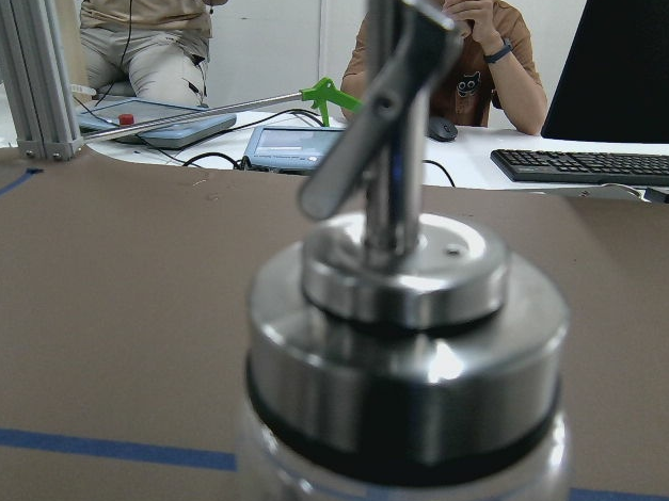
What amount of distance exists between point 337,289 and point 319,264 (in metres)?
0.011

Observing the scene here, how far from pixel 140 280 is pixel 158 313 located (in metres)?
0.048

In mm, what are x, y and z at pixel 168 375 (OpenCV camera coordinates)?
(-100, 75, 297)

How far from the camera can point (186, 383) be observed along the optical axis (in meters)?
0.293

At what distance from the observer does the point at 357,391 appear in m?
0.148

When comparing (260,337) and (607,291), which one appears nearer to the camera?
(260,337)

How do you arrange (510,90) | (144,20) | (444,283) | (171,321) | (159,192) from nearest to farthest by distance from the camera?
(444,283), (171,321), (159,192), (510,90), (144,20)

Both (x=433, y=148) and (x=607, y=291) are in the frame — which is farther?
(x=433, y=148)

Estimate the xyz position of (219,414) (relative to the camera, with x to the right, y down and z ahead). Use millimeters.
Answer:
(-64, 91, 274)

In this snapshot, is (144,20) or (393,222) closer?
(393,222)

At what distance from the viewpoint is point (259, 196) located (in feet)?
1.761

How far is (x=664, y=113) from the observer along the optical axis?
650mm

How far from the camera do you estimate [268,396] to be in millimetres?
169

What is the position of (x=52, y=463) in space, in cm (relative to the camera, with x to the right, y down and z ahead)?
(-13.8, 10.4, 24.2)

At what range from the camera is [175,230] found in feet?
1.502

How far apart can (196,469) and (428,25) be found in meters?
0.222

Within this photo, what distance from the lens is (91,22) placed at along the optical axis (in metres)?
1.506

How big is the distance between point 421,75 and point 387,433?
0.107m

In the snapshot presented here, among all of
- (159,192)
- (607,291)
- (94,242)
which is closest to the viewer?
(607,291)

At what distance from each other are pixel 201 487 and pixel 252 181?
1.282 feet

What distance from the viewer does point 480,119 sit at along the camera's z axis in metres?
1.355

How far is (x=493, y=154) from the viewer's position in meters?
1.003

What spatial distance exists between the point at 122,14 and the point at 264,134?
0.866 metres
